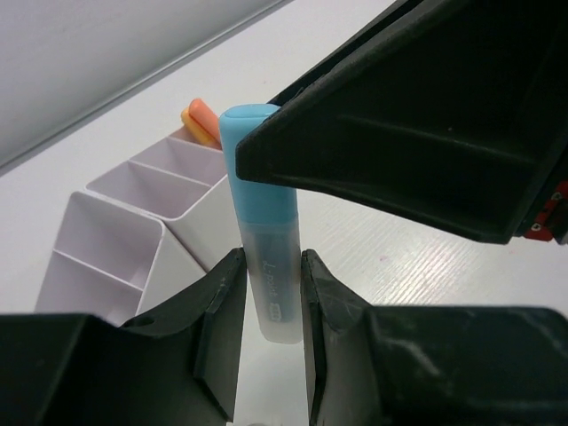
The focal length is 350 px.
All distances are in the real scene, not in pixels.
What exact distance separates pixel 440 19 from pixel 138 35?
1.949 ft

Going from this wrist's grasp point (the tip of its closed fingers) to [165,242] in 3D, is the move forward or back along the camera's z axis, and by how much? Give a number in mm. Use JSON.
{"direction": "forward", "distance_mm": 102}

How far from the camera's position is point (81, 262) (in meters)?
0.265

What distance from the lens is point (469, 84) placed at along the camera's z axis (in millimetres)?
82

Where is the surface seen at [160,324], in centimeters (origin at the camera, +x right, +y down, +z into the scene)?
(-2.6, 2.2, 7.0)

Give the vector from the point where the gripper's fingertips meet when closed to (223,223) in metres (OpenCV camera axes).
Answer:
(-0.053, -0.011, 0.172)

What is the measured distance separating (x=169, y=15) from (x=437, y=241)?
53.2cm

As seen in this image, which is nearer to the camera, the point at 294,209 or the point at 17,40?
the point at 294,209

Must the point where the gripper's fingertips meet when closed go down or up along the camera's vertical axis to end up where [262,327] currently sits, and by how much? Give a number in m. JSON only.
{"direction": "down", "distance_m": 0.037}

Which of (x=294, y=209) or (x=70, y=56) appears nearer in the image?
(x=294, y=209)

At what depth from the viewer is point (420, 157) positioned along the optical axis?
94 millimetres

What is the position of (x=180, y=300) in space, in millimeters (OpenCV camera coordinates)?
(-28, 22, 90)

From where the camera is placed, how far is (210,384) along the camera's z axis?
0.082 m

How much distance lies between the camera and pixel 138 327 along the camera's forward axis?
68 mm

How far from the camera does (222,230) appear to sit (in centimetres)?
32.7

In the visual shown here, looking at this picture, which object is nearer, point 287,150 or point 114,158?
point 287,150

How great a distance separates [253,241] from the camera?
134mm

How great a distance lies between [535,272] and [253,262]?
1.068 feet

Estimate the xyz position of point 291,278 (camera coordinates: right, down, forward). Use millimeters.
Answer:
(2, 26, 146)

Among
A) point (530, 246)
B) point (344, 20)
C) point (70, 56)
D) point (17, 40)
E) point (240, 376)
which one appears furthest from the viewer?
point (344, 20)

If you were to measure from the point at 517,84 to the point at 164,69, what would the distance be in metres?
0.595

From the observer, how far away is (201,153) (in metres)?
0.344

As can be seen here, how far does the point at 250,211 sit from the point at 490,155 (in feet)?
0.250

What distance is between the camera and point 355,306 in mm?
84

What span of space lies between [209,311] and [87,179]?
45.1 centimetres

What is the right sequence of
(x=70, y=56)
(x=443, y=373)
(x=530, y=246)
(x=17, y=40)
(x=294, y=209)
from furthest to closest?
(x=70, y=56), (x=17, y=40), (x=530, y=246), (x=294, y=209), (x=443, y=373)

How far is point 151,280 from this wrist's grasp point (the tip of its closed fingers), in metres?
0.139
